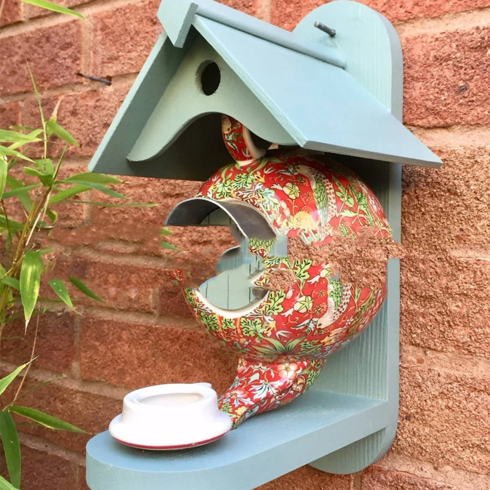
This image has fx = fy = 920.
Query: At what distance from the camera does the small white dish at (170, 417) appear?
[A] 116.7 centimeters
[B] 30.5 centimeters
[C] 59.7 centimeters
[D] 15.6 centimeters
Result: C
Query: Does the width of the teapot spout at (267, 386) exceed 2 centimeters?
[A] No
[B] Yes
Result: B
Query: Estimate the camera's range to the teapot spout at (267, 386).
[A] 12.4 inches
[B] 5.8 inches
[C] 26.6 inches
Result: C
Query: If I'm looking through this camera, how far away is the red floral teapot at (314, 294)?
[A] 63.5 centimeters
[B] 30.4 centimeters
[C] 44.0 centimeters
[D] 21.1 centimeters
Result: A
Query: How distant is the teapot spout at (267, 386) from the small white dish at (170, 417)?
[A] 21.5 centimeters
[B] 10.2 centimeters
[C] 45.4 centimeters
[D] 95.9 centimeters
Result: B
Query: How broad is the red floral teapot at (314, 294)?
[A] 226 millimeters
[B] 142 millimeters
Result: B
